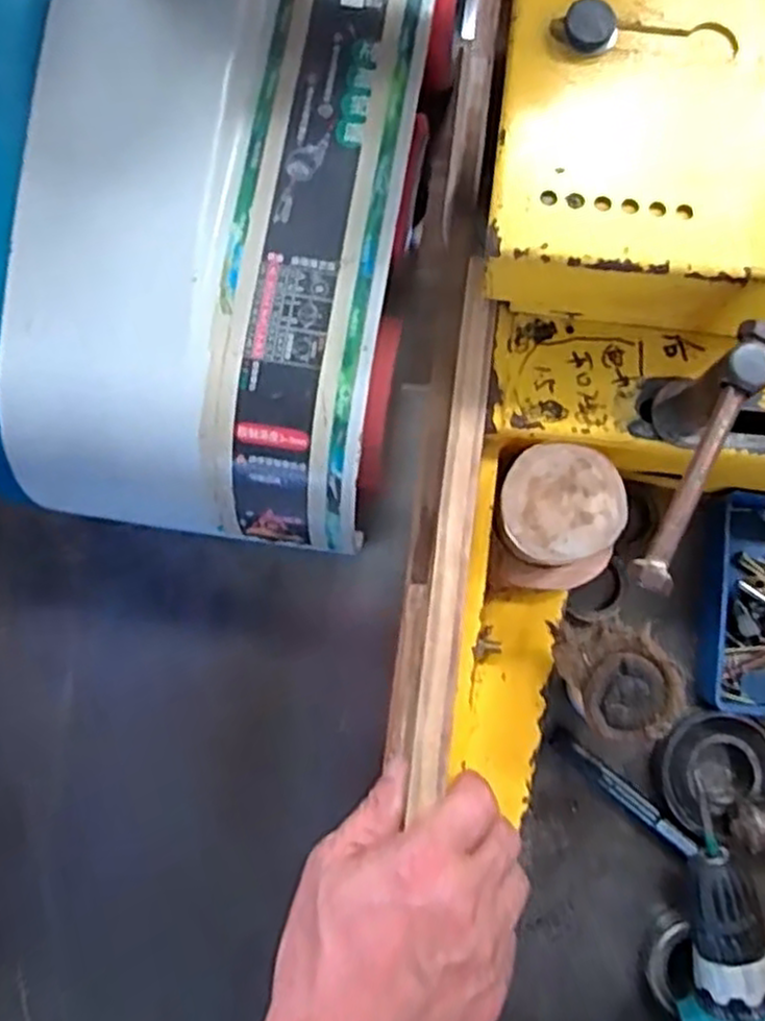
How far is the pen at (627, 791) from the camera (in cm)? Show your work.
Edges: (553, 737), (696, 854)
True size parallel to the image plane ≈ 11.7 cm
Apparent size = √((696 - 553)² + (854 - 737)²) = 185 px
Focal length ≈ 770 px
Distance from the camera = focal length · true size / apparent size = 770 · 11.7 / 185 = 48.7 cm
